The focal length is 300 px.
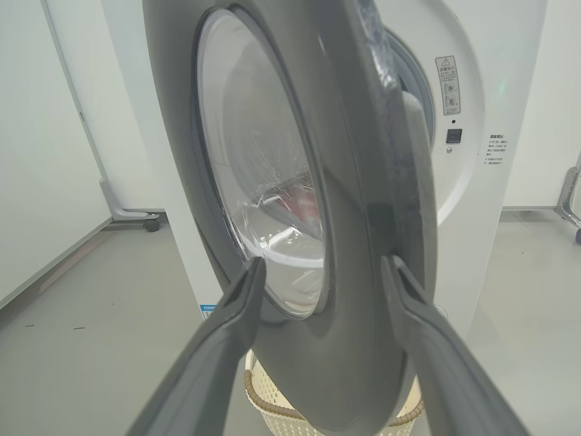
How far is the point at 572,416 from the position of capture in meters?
0.435

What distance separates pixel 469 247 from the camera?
18.74 inches

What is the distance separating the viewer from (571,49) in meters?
0.770

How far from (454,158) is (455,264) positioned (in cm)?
19.0

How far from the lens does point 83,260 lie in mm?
1077

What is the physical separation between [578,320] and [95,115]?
5.073 feet

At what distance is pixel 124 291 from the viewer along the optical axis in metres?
0.894

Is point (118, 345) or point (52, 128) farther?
point (52, 128)

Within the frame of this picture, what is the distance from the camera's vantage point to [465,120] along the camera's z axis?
1.332 ft

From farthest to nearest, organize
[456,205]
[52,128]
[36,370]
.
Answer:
1. [52,128]
2. [36,370]
3. [456,205]

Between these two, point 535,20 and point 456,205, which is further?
point 456,205

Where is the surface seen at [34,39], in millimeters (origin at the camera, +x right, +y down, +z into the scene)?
(-720, -506, 882)

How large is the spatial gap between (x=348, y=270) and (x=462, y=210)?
0.400m

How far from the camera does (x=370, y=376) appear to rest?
0.503 ft

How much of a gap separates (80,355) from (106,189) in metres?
0.680

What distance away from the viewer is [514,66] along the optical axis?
35.7 centimetres

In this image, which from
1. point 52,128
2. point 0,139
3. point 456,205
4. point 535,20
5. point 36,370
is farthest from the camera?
point 52,128

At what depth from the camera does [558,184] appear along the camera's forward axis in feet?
3.125

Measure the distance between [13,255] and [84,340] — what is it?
308mm

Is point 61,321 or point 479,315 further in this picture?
point 61,321

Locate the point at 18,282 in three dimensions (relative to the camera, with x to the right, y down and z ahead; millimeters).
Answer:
(-716, 170, 812)

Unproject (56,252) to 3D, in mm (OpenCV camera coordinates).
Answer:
(-712, 107, 948)

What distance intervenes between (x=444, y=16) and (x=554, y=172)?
940 mm
